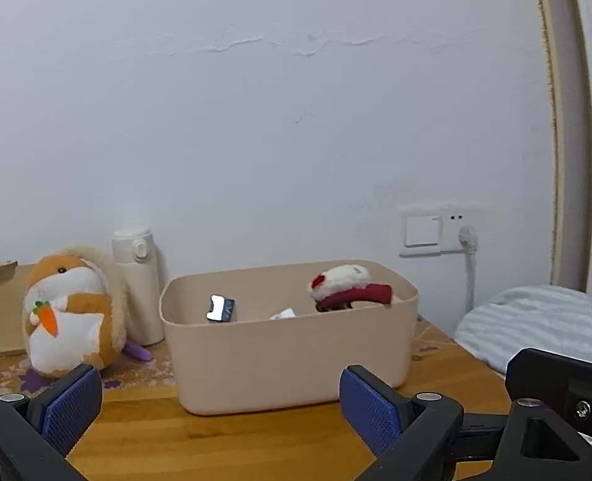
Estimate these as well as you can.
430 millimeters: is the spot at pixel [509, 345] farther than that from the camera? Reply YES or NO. YES
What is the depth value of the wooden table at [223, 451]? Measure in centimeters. Around 42.4 centimeters
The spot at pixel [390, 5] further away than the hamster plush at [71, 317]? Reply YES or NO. YES
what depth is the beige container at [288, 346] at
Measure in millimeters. Around 467 millimeters
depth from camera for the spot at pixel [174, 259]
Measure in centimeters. Around 72.9 centimeters
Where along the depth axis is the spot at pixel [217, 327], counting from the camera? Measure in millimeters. Around 447 millimeters
